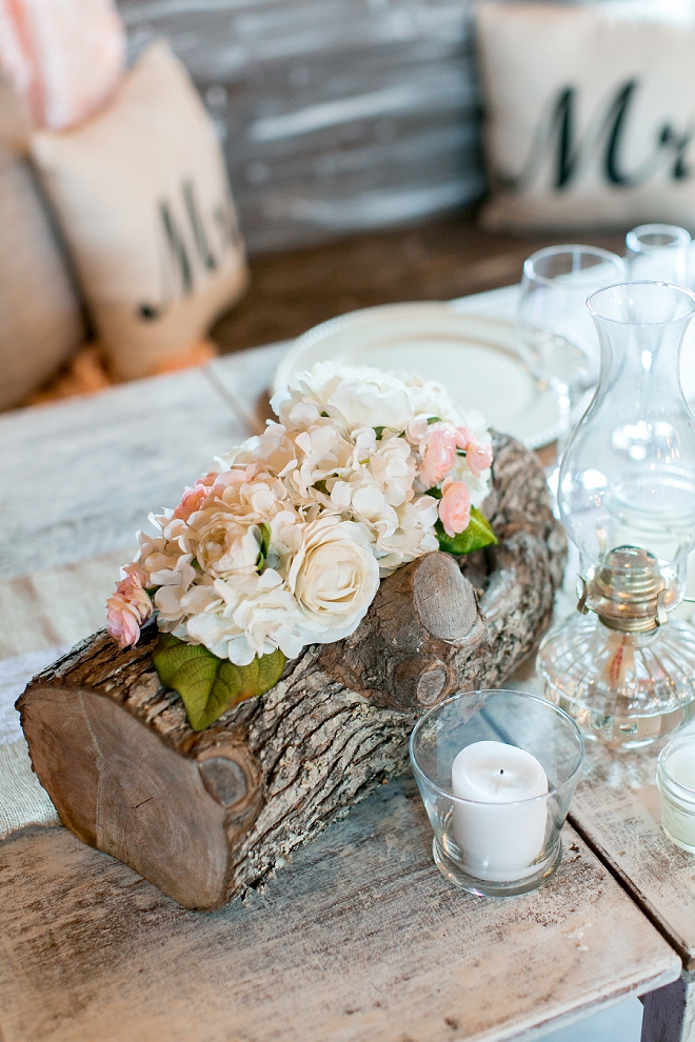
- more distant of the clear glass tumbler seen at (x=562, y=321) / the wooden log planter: The clear glass tumbler
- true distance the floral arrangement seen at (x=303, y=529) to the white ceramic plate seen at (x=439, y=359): 50.9 cm
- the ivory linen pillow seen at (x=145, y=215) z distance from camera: 155.9 cm
